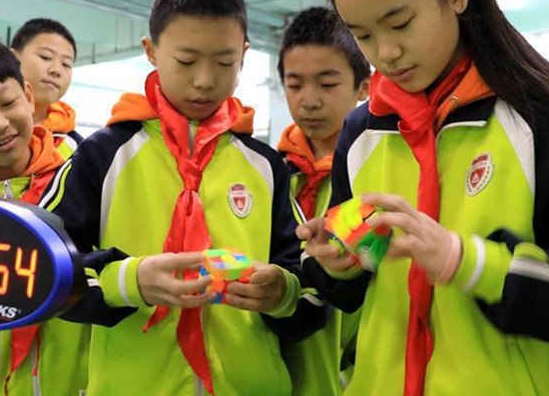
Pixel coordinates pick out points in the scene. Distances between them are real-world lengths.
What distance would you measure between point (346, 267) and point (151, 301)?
1.11ft

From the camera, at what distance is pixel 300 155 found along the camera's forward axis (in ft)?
5.64

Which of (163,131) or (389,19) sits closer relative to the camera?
(389,19)

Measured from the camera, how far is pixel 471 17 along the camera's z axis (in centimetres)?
106

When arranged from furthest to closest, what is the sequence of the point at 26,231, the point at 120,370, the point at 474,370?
the point at 120,370 → the point at 474,370 → the point at 26,231

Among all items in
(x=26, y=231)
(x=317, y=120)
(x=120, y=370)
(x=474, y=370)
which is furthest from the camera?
(x=317, y=120)

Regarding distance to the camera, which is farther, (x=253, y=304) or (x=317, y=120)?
(x=317, y=120)

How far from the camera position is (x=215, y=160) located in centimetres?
134

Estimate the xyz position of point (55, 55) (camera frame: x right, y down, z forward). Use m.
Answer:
(-0.85, -0.56, 2.45)

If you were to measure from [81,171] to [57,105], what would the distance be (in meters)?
1.15

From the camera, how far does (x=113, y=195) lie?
1.24 metres

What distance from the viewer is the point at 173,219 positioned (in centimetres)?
125

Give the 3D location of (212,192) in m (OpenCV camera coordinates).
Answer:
(-0.13, -0.01, 1.30)

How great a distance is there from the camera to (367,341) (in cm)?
111

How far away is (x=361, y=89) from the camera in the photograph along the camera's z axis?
5.98ft

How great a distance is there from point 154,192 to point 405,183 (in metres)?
0.50

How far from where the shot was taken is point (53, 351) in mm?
1452

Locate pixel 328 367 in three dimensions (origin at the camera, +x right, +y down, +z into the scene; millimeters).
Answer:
(122, 383, 1475)

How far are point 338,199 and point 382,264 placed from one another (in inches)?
6.2

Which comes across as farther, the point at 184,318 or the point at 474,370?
the point at 184,318

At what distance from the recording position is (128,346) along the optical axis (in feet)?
4.11

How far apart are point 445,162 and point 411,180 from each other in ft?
0.21

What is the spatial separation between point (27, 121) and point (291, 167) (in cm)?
70
